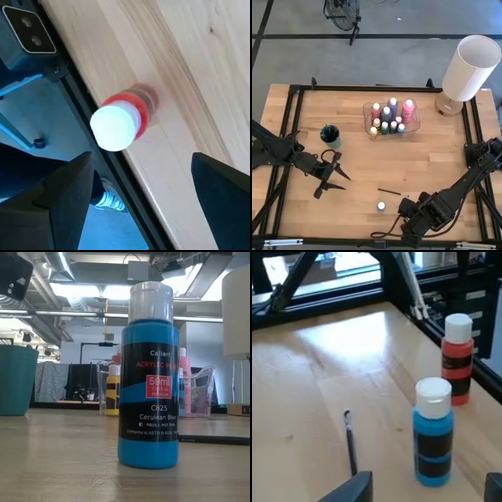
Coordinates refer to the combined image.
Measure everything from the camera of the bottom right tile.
<question>the blue bottle near (432, 434) how wide
In m, please.</question>
<answer>around 0.032 meters</answer>
<question>How far is the blue bottle near (432, 434) from where the picture was taken (m)?</question>
<answer>around 0.271 meters</answer>
<question>What's the as-the-crow-flies distance from the table near (267, 392) to the blue bottle near (432, 434) (m)?</question>
<answer>around 0.266 meters</answer>
